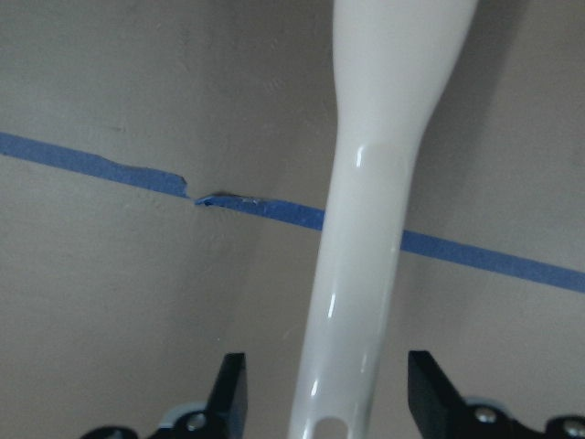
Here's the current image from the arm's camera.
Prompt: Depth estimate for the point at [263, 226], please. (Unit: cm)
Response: About 19.2 cm

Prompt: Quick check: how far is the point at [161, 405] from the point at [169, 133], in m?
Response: About 0.153 m

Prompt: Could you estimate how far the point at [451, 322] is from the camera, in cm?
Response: About 20.6 cm

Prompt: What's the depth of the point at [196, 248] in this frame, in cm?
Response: About 19.7 cm

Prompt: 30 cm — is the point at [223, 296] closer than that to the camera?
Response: Yes

